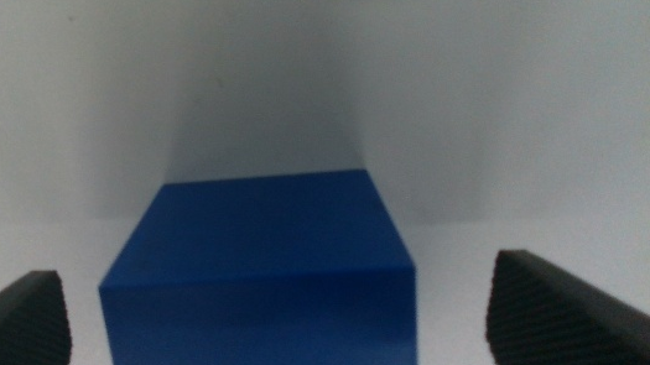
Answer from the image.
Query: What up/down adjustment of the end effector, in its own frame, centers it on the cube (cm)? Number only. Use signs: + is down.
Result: -1.1
